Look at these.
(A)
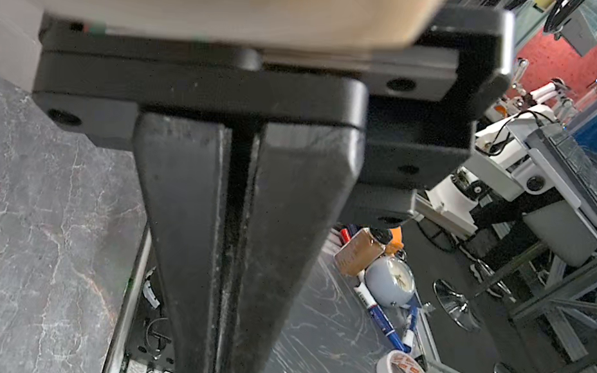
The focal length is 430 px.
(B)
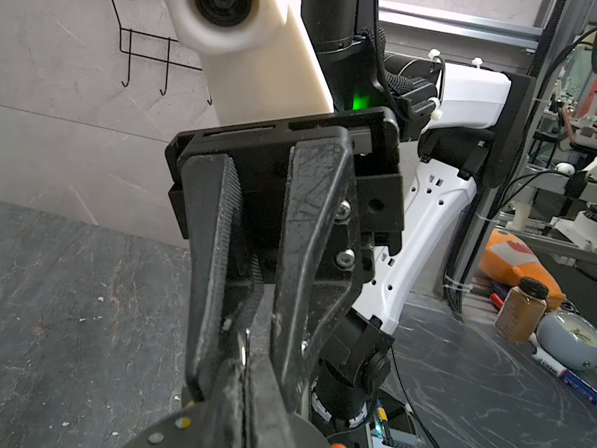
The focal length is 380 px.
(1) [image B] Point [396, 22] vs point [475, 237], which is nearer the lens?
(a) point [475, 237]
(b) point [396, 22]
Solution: (b)
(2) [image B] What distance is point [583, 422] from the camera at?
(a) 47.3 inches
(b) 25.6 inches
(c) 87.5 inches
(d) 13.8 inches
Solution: (b)
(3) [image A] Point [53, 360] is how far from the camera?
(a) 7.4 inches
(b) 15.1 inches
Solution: (b)
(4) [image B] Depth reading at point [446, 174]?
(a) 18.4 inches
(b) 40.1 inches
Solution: (a)
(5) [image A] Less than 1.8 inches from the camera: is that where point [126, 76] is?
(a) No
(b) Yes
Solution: (a)
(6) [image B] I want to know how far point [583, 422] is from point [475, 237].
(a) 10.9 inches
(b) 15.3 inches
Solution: (a)
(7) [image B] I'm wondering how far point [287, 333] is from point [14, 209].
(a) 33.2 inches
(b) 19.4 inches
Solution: (a)
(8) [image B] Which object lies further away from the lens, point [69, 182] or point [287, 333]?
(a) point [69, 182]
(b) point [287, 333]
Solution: (a)
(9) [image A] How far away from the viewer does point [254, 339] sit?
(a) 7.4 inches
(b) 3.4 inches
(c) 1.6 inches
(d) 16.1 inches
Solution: (b)
